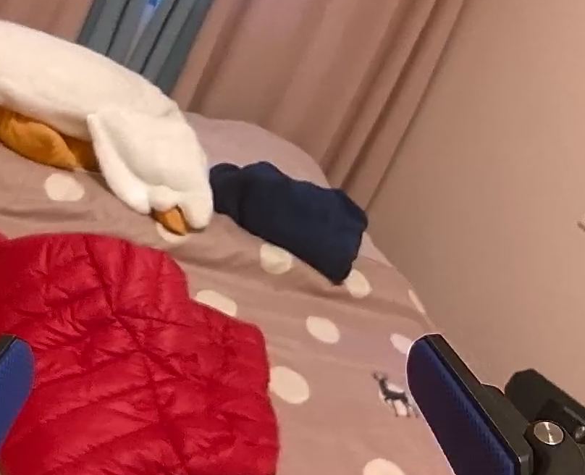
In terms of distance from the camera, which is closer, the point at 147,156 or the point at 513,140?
the point at 147,156

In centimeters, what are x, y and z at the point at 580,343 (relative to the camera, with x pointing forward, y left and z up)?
(94.7, -74.4, -27.6)

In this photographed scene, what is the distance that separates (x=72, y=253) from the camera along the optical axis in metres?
0.358

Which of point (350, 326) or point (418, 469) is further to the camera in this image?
point (350, 326)

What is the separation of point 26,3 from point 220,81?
2.310ft

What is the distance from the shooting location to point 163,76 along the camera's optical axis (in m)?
1.338

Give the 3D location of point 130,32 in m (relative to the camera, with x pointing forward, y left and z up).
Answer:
(1.219, 0.491, 0.639)

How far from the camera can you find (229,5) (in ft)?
4.170

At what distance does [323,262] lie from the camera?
841mm

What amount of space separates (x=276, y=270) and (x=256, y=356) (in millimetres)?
351

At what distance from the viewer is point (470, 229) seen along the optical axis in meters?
1.374

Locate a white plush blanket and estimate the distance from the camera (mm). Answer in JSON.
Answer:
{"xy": [74, 105], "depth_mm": 653}

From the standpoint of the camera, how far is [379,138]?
1.692m

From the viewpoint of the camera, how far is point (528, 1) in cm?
127.5

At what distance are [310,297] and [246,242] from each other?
15.9 cm

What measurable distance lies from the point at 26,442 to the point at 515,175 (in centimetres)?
137.4

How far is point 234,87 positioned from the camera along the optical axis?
143.1 cm

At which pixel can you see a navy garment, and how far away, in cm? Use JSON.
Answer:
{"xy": [292, 213], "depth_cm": 83.6}

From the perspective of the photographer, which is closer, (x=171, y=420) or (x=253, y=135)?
(x=171, y=420)
